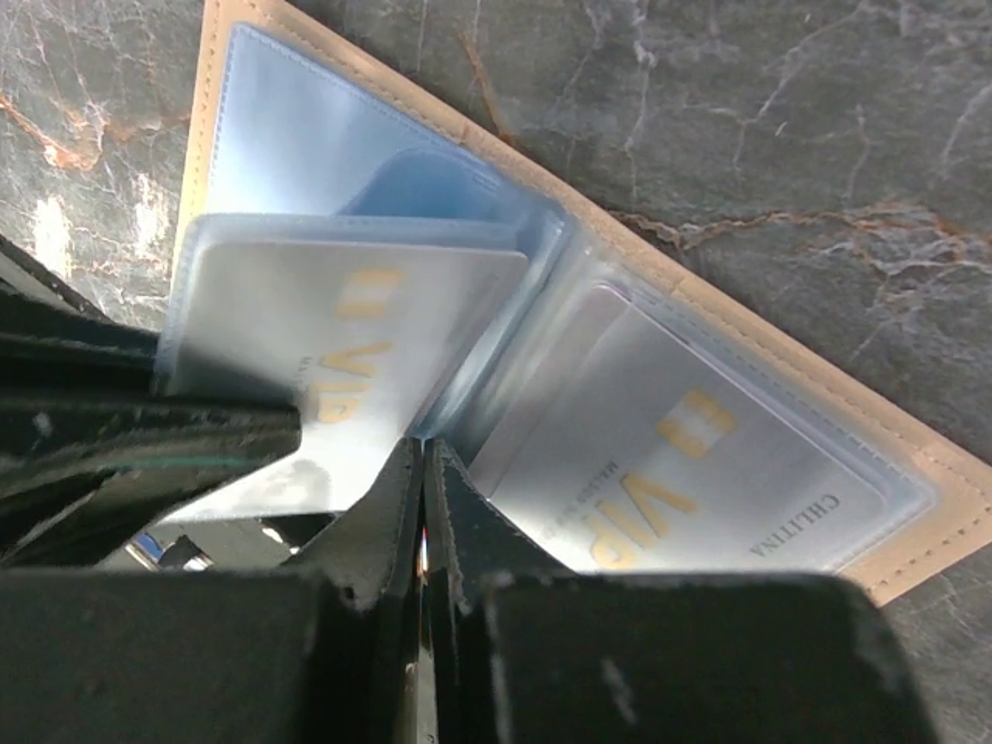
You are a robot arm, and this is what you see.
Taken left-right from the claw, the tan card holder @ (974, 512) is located eight centimetres right.
